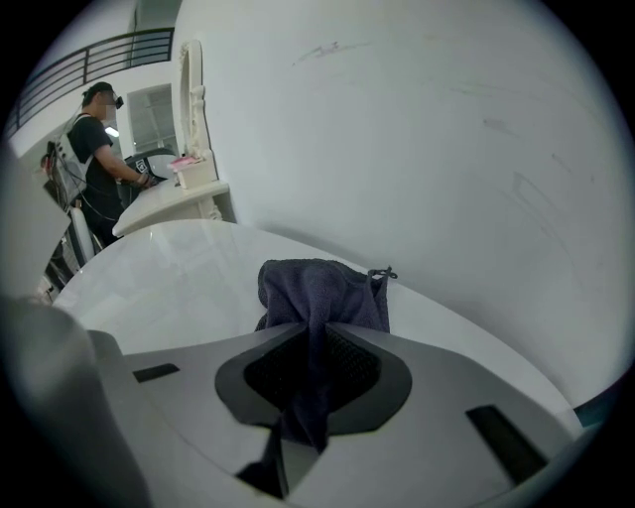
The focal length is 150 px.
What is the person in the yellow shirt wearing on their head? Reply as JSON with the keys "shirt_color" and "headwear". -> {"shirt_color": "black, not yellow", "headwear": "a dark cap"}
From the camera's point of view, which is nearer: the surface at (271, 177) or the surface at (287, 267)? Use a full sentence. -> Of the two, the surface at (271, 177) and the surface at (287, 267), the one nearest the camera is the surface at (287, 267).
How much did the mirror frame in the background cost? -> The photo can't show what the mirror frame cost.
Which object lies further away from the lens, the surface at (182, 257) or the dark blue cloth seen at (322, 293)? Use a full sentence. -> Comparing how far the surface at (182, 257) and the dark blue cloth seen at (322, 293) are from the camera, the farther is the surface at (182, 257).
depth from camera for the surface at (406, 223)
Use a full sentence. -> By my estimate, the surface at (406, 223) is 15.0 centimeters from the camera.
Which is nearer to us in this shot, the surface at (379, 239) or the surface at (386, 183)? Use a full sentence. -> Measured from the camera, the closer of the surface at (379, 239) and the surface at (386, 183) is the surface at (386, 183).
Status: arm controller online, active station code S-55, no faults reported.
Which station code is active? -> S-55
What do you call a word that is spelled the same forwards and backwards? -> It is called a palindrome.
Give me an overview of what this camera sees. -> A gripper holds a dark cloth above a glossy white surface beside a plain, slightly scuffed pale wall. In the background on the left, a person stands at a white dressing table with an ornate mirror frame, and a dark railing runs above.
